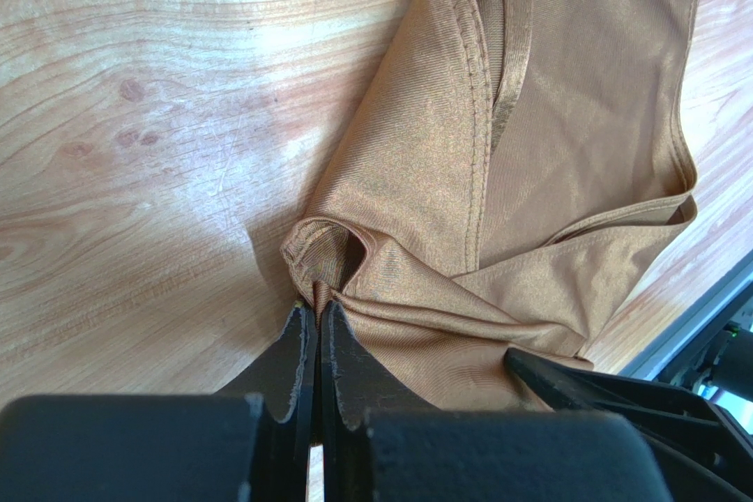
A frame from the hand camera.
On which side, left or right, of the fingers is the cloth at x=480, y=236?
Right.

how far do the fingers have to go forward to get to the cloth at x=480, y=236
45 mm.

